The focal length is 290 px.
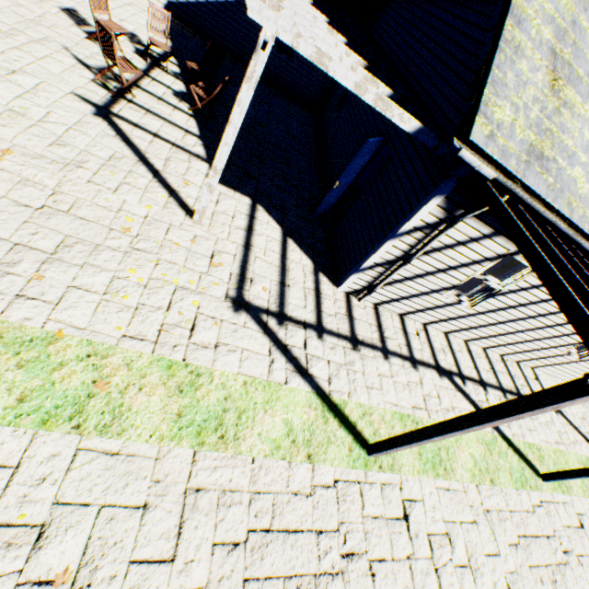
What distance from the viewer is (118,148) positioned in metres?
5.44

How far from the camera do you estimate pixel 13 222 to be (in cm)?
375

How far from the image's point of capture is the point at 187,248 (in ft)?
16.2

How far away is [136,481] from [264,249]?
13.7 feet

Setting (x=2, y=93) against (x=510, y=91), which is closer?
(x=510, y=91)

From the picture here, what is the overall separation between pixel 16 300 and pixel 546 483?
9852 mm

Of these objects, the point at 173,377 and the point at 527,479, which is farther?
the point at 527,479

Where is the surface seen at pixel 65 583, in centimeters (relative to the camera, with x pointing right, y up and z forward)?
(-185, -233, 238)

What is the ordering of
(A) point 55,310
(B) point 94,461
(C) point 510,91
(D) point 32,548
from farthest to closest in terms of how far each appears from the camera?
(C) point 510,91 > (A) point 55,310 > (B) point 94,461 > (D) point 32,548

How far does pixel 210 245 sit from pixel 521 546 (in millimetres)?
7408

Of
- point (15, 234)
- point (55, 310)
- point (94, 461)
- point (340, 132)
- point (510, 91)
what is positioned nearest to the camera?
point (94, 461)

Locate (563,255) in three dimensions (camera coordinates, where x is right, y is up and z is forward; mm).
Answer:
(4106, 597, 4492)

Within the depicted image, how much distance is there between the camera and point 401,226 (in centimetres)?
512

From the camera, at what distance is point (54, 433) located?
9.32 feet

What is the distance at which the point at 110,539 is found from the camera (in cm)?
263

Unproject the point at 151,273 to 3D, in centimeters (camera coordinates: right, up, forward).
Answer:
(-211, 30, 433)

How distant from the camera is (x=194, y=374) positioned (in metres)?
3.84

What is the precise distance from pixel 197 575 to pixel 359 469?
7.77ft

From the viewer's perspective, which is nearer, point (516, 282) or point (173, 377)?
point (173, 377)

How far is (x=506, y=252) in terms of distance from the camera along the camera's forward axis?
5.52m

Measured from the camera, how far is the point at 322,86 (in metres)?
12.0

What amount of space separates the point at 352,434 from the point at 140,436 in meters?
2.95

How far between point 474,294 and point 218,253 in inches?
233
